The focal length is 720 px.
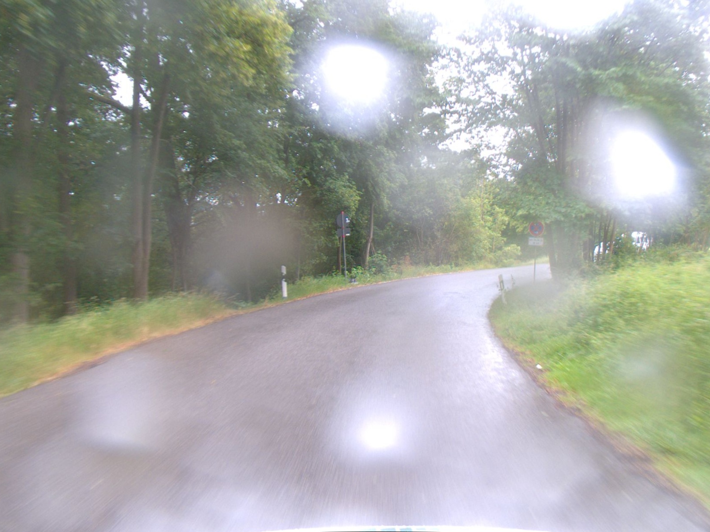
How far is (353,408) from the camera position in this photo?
7.24m

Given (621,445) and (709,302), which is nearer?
(621,445)

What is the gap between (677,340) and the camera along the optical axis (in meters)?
8.26

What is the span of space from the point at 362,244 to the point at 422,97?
3904 cm

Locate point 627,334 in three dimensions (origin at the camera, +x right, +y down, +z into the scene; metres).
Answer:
(3.61, 0.86, 9.37)

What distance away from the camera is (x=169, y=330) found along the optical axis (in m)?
13.6

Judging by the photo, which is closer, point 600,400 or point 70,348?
point 600,400

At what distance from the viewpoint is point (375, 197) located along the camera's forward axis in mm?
39232

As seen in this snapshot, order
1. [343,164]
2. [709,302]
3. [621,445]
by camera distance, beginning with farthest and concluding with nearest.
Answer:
[343,164]
[709,302]
[621,445]

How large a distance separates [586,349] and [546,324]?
2518 millimetres

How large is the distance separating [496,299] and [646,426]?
752 inches

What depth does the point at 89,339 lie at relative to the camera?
36.5 feet

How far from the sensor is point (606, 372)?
8.68 meters

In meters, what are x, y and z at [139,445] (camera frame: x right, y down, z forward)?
(-1.75, 1.39, 5.89)

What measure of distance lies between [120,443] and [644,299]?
7.91 metres

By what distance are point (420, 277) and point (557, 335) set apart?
24559 millimetres

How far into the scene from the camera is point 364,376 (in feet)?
29.9

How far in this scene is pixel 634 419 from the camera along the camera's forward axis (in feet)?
22.4

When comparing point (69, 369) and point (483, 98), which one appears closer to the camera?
point (69, 369)

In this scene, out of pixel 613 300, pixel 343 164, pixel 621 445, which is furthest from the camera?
pixel 343 164

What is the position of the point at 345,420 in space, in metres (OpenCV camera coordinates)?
(-0.09, 1.39, 6.77)

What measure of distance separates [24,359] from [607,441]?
699cm

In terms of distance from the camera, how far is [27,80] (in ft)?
56.0
